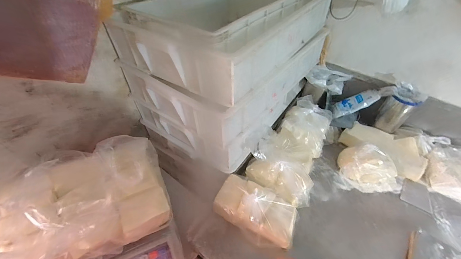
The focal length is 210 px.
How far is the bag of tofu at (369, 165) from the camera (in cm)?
70.0
